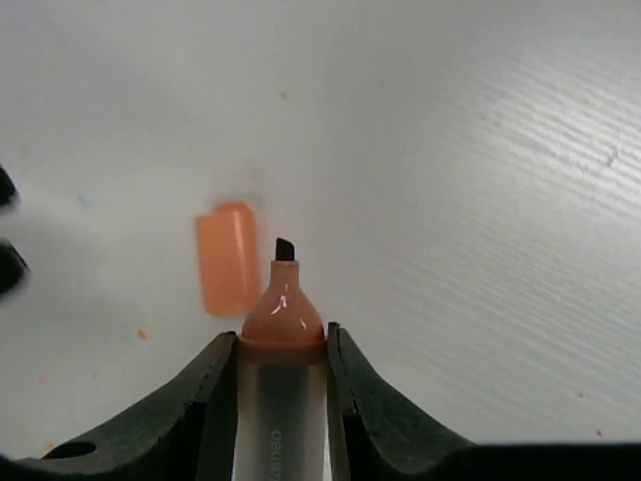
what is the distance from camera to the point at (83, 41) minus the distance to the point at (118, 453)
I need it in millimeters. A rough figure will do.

Seen from the camera, the point at (83, 41) lies further off than the point at (118, 453) by about 174mm.

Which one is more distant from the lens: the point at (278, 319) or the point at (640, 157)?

Looking at the point at (278, 319) and the point at (640, 157), the one further back is the point at (640, 157).

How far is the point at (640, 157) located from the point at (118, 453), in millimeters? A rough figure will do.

The point at (640, 157) and the point at (118, 453) sit about 201mm from each other.

